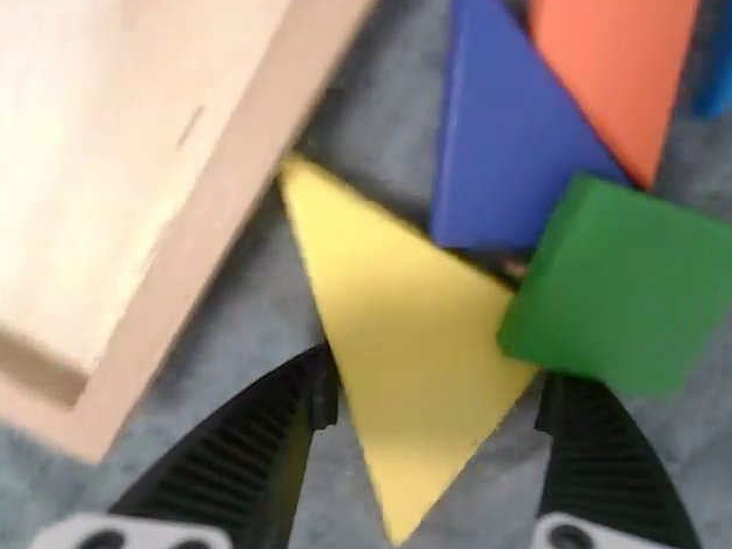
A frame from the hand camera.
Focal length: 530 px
From this vantage point, how far off is the blue triangle at pixel (498,147)?
Options: 143 millimetres | 95 millimetres
Answer: 95 millimetres
From this vantage point, how far off is the point at (487,101)?
Options: 92 millimetres | 54 millimetres | 32 millimetres
Answer: 92 millimetres
Please tell me the depth of the yellow triangle at pixel (398,335) as seen from the camera.
Options: 534 millimetres | 243 millimetres | 111 millimetres
Answer: 111 millimetres
From the yellow triangle at pixel (398,335), how far is the blue triangle at pixel (498,147)?
Options: 157 millimetres | 82 millimetres | 43 millimetres
Answer: 43 millimetres
